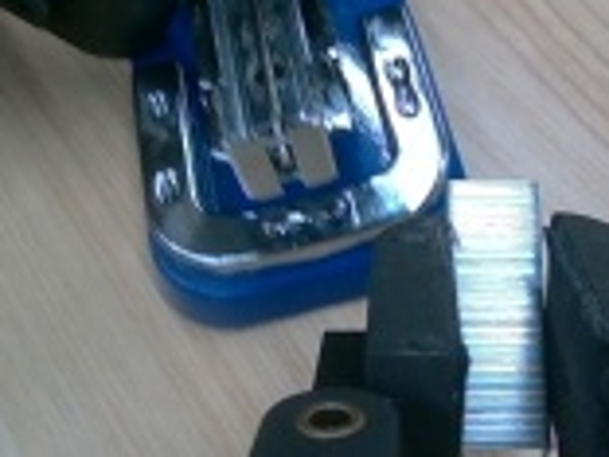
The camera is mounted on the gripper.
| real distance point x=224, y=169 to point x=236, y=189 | 0.005 meters |
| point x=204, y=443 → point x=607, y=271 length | 0.085 meters |
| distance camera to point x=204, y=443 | 0.145 meters |
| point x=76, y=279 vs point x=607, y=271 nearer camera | Point x=607, y=271 |
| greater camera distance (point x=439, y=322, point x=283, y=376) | Point x=283, y=376 |
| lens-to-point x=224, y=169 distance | 0.151 meters |
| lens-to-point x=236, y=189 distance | 0.148 meters |
